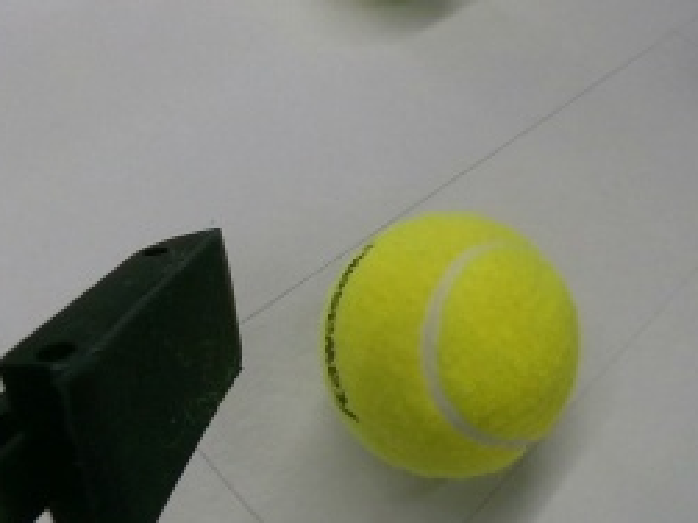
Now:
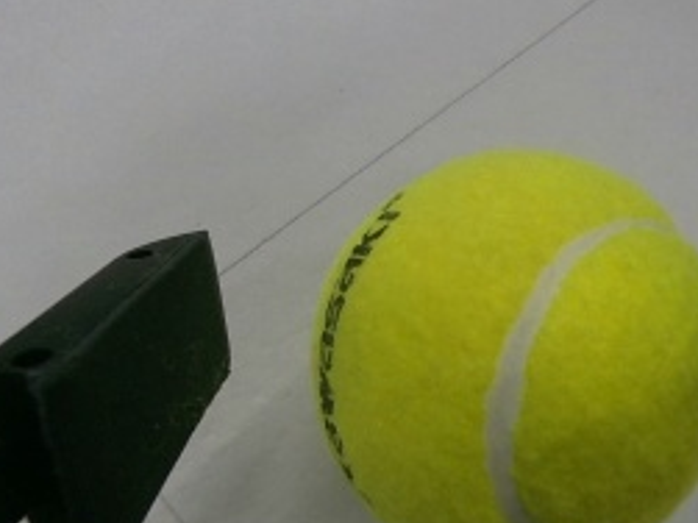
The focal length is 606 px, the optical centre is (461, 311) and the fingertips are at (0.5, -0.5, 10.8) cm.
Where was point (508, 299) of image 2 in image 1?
[431, 277]
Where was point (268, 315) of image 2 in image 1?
[285, 342]
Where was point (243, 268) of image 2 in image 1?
[268, 312]
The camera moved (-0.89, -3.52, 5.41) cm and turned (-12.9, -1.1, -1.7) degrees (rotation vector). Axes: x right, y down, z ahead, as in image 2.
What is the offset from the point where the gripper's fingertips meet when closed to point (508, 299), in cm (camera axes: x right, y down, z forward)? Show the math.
In image 1: (431, 277)
Lens distortion: small
Without the rotation = (431, 277) rotated by (12.9, 1.1, 1.7) degrees = (445, 135)
Parallax in y = 135 - 299 = -164 px
Pixels from centre = 135 - 311 = -176 px
Depth = (focal length × move down - pixels from centre × move ahead) / parallax = (606 × (-3.52) - (-176) × 5.41) / (-164) = (-2133.12 - (-952.16)) / (-164) = -1180.96 / (-164) = 7.2 cm
Right of the camera = (x - centre x) × depth / focal length = (508 - 461) × 7.2 / 606 = 0.6 cm
Down from the camera = (y - centre y) × depth / focal length = (299 - 311) × 7.2 / 606 = -0.1 cm
From the fingertips = (right, down, depth) - fingertips = (0.6, -0.1, 7.2) - (0.5, -0.5, 10.8) = (0.1, 0.4, -3.6) cm
If I closed now, would that point be between the fingertips? maybe
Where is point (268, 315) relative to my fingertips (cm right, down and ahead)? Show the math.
In image 1: (285, 342)
Lens distortion: small
Without the rotation = (285, 342) rotated by (12.9, 1.1, 1.7) degrees = (296, 200)
Parallax in y = 200 - 315 = -115 px
Pixels from centre = 200 - 311 = -111 px
Depth = (focal length × move down - pixels from centre × move ahead) / parallax = (606 × (-3.52) - (-111) × 5.41) / (-115) = (-2133.12 - (-600.51)) / (-115) = -1532.61 / (-115) = 13.3 cm
Right of the camera = (x - centre x) × depth / focal length = (268 - 461) × 13.3 / 606 = -4.2 cm
Down from the camera = (y - centre y) × depth / focal length = (315 - 311) × 13.3 / 606 = 0.1 cm
From the fingertips = (right, down, depth) - fingertips = (-4.2, 0.1, 13.3) - (0.5, -0.5, 10.8) = (-4.7, 0.6, 2.5) cm
If I closed now, would that point be between the fingertips? no
